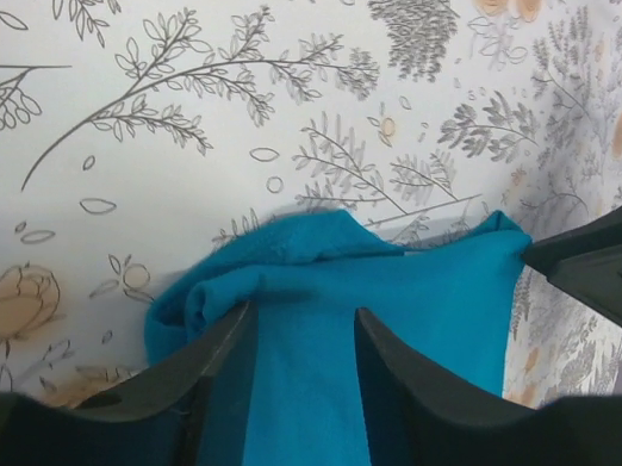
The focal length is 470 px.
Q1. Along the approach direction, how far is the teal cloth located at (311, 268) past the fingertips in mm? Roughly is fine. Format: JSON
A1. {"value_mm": 22}

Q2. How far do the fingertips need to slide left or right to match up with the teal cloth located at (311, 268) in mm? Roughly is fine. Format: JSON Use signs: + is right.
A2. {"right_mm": 3}

